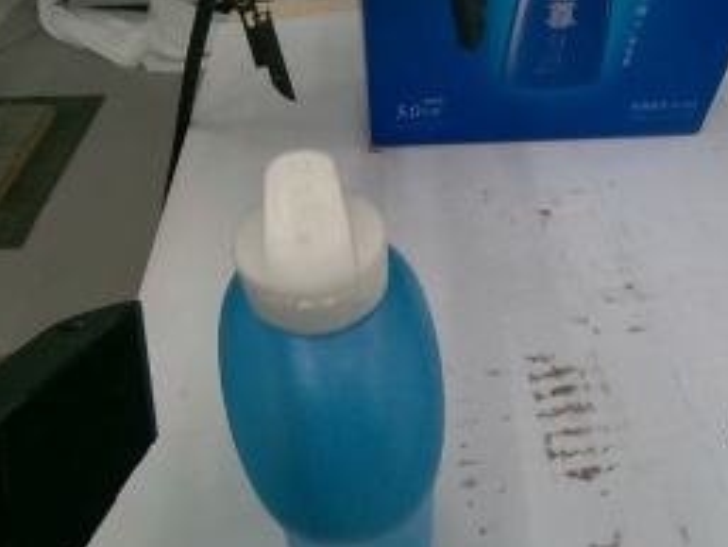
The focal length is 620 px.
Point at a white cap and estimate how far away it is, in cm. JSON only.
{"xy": [313, 250], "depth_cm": 12.2}
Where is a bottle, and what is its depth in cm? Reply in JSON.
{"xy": [330, 350], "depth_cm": 13.1}
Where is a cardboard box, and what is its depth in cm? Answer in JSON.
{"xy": [533, 43], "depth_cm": 40.0}
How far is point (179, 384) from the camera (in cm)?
33.3
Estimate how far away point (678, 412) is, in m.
0.308
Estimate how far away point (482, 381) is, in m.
0.325
